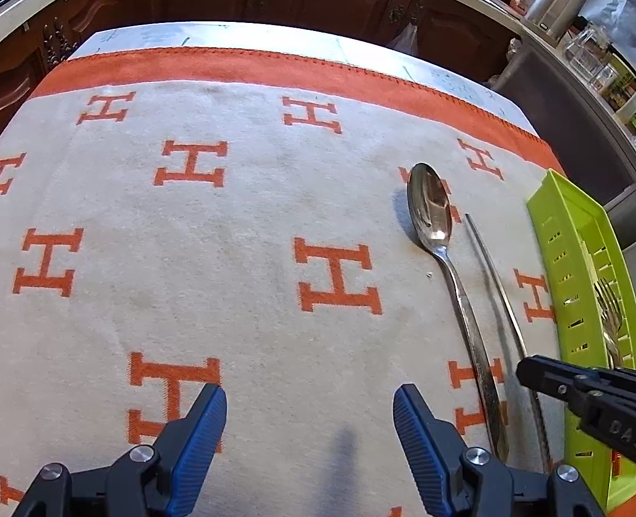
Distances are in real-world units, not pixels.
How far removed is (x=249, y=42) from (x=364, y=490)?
41.9cm

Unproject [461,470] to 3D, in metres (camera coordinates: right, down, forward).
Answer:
(0.038, 0.052, 0.065)

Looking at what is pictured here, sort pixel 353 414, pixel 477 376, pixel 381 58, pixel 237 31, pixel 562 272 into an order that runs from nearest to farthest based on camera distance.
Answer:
pixel 353 414
pixel 477 376
pixel 562 272
pixel 237 31
pixel 381 58

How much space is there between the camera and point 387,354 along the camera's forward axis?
0.17 meters

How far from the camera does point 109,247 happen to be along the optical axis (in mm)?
160

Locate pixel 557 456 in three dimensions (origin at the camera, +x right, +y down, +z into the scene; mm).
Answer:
(183, 137, 162)

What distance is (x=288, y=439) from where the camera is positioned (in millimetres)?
136

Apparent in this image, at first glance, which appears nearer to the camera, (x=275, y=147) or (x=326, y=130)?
(x=275, y=147)

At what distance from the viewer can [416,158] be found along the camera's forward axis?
10.29 inches

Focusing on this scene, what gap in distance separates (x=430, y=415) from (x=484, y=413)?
0.11 meters

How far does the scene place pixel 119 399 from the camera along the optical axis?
0.408 ft

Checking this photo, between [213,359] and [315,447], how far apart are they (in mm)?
65

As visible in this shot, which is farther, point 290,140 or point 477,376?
point 290,140

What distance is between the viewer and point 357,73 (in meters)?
0.32

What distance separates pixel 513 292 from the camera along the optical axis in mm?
219

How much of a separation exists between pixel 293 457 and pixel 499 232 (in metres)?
0.23

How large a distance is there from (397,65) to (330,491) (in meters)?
0.45

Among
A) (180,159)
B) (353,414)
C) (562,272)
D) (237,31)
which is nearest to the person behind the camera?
(353,414)

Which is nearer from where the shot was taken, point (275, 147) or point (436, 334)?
point (436, 334)

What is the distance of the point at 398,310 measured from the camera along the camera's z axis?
0.18m

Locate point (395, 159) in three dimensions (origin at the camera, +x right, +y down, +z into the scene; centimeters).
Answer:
(6.2, -8.0, 25.2)

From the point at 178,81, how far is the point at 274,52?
0.12m

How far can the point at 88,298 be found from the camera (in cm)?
14.3
